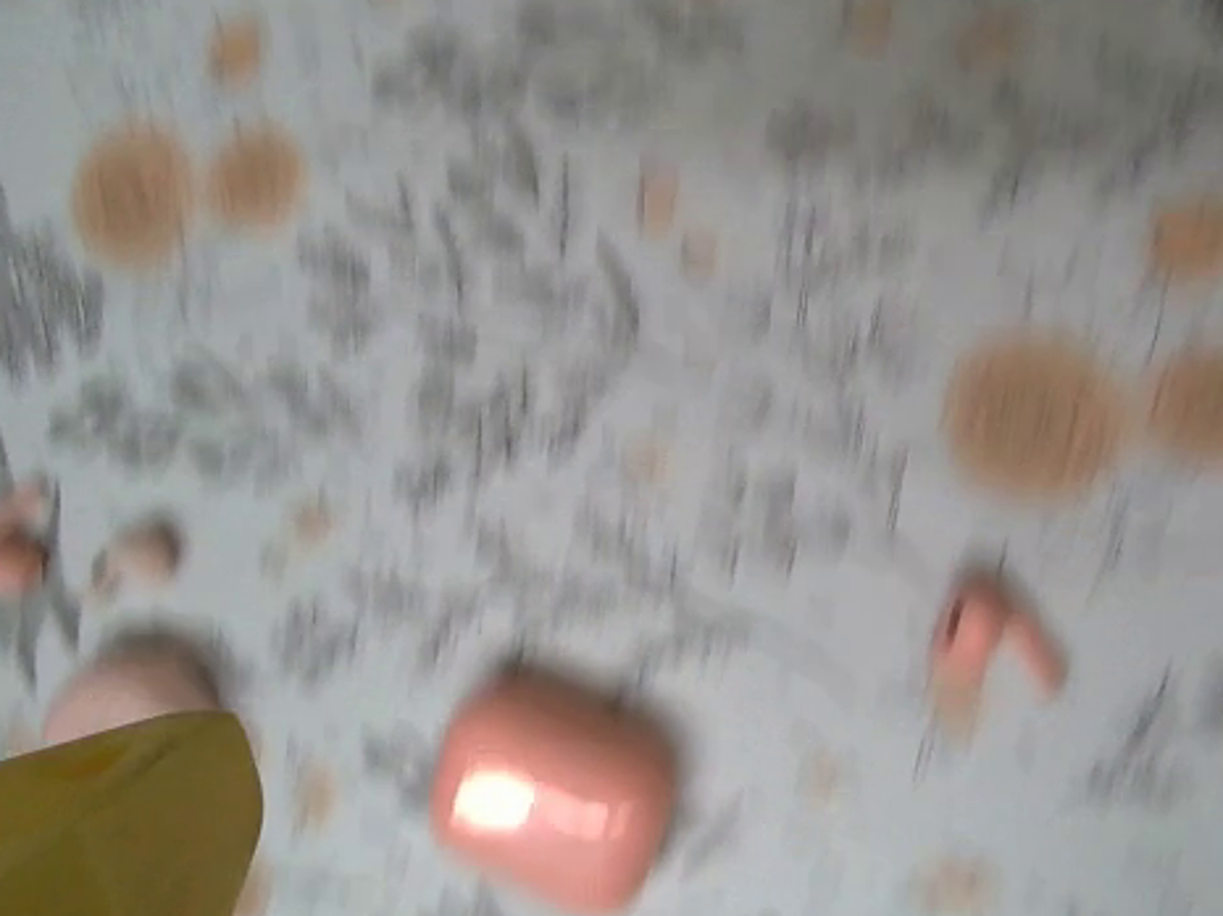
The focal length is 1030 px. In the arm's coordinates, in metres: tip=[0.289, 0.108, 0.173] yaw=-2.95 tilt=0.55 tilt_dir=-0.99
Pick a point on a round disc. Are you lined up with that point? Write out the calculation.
Round disc: pixel (132, 685)
Where the gripper would land: (889, 548)
Error right in the image ≈ -0.203 m
Error up in the image ≈ -0.036 m
Image right, in the arm's axes = (cos(yaw), sin(yaw)) = (cos(-2.95), sin(-2.95)) = (-0.982, -0.190)
Image up, in the arm's axes = (-sin(yaw), cos(yaw)) = (0.190, -0.982)
Move = error right * image right + error up * image up = -0.203 * (-0.982, -0.190) + (-0.036) * (0.190, -0.982) = (0.193, 0.074) m
New position = tip + move = (0.289, 0.108) + (0.193, 0.074) = (0.482, 0.182) m
Distance to move = sqrt(0.193^2 + 0.074^2) = 0.207 m
Lined up (within 0.02 m)? 0.207 >= 0.02, so no
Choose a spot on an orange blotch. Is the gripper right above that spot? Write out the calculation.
Orange blotch: pixel (1034, 409)
Where the gripper would land: (889, 548)
Error right in the image ≈ 0.035 m
Error up in the image ≈ 0.033 m
Image right, in the arm's axes = (cos(yaw), sin(yaw)) = (cos(-2.95), sin(-2.95)) = (-0.982, -0.190)
Image up, in the arm's axes = (-sin(yaw), cos(yaw)) = (0.190, -0.982)
Move = error right * image right + error up * image up = 0.035 * (-0.982, -0.190) + 0.033 * (0.190, -0.982) = (-0.028, -0.039) m
New position = tip + move = (0.289, 0.108) + (-0.028, -0.039) = (0.261, 0.069) m
Distance to move = sqrt((-0.028)^2 + (-0.039)^2) = 0.048 m
Lined up (within 0.02 m)? 0.048 >= 0.02, so no
